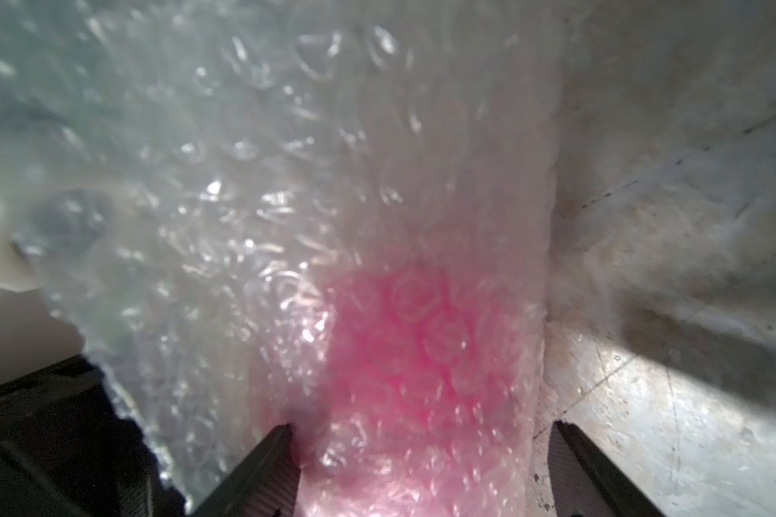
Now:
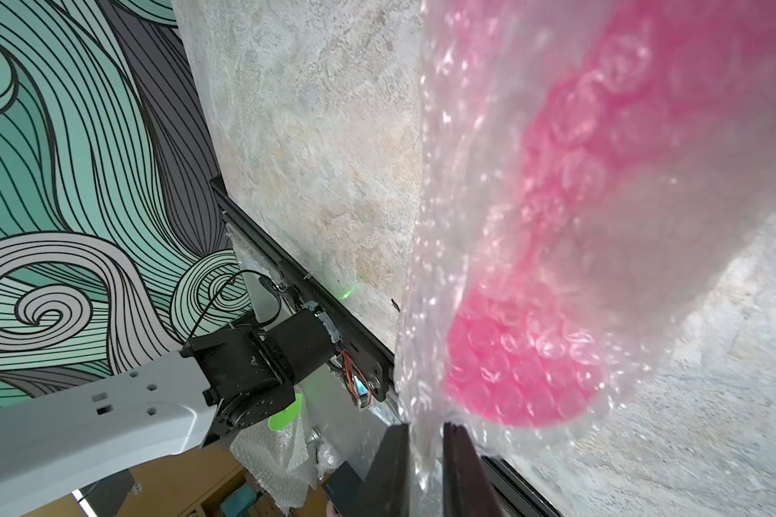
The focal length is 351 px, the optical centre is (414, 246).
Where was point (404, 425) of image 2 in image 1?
moved
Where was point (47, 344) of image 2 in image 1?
out of view
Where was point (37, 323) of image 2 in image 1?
out of view
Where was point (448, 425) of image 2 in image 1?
moved
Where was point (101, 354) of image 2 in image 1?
out of view
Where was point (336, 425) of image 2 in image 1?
out of view
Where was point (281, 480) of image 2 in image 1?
out of view
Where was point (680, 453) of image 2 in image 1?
out of view
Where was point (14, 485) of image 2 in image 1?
out of view
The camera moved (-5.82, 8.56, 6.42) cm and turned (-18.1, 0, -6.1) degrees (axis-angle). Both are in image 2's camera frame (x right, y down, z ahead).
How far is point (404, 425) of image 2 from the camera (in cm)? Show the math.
Same point in image 1: it moved, so can't triangulate
Estimated depth ≈ 9.2 cm
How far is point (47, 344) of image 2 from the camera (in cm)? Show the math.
Same point in image 1: out of view, so can't triangulate
Estimated depth ≈ 47.9 cm
